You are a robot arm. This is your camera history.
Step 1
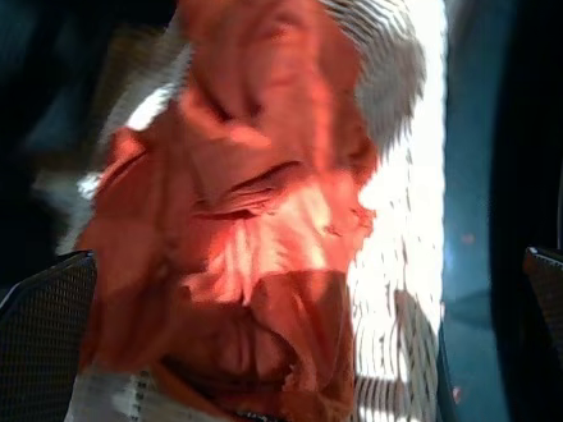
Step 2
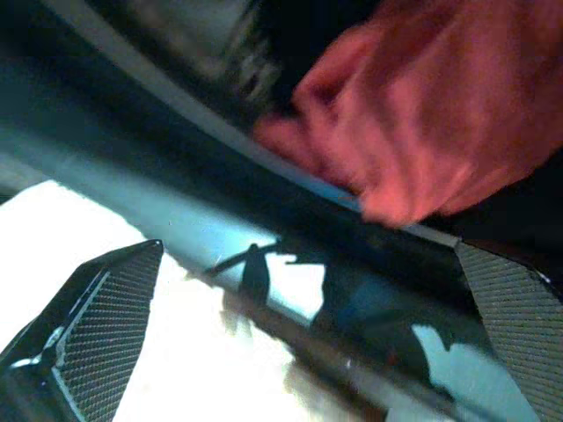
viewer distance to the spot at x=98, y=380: 7.0 cm.
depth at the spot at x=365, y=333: 19.7 cm.
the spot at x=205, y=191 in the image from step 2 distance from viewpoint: 20.8 cm.
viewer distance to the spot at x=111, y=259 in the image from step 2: 7.9 cm.
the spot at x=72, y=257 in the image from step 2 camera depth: 20.8 cm.
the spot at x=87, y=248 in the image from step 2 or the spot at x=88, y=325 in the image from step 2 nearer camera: The spot at x=88, y=325 in the image from step 2.
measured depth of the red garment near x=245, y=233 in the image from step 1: 21.5 cm.
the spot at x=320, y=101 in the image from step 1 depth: 23.3 cm.
